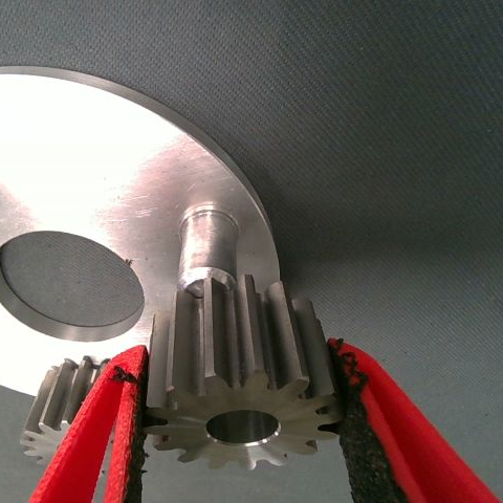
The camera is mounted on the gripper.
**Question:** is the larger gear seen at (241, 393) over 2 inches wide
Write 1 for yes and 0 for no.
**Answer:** 0

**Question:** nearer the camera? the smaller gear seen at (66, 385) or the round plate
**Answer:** the round plate

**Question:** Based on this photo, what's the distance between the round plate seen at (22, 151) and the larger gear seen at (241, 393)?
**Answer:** about 3.0 inches

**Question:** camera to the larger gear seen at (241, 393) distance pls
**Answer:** about 2.9 inches

